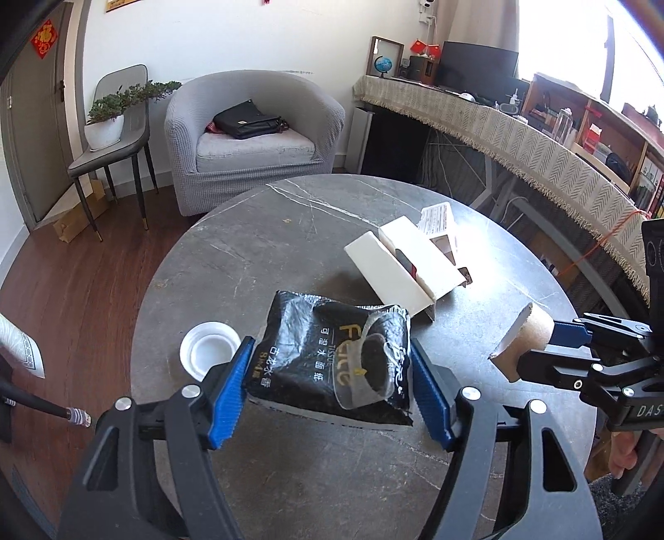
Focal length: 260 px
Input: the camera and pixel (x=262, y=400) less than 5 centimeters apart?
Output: no
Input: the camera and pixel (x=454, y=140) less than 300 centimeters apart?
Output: yes
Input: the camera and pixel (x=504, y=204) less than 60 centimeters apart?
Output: no
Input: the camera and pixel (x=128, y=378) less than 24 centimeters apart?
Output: no
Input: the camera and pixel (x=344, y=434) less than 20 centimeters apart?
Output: yes
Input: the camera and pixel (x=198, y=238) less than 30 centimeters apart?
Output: yes
